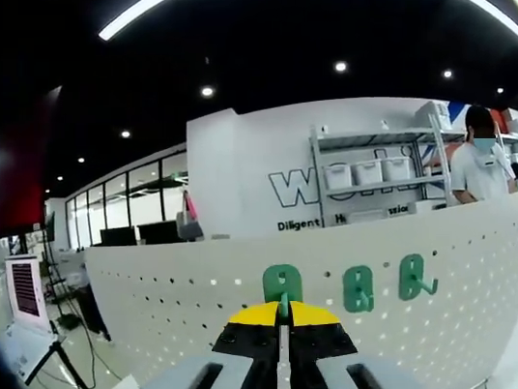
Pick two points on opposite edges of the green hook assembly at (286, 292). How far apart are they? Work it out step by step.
Real size ~ 2.5 cm
Edge pixels: (263, 294), (302, 291)
Apparent size = sqrt((302 - 263)**2 + (294 - 291)**2) = 39 px
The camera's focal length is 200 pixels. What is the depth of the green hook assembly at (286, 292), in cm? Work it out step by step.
Distance = focal length * real size / apparent size = 200 * 2.5 / 39 = 12.8 cm
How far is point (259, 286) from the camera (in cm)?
16.7
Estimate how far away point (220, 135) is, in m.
2.51
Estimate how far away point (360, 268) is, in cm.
15.6
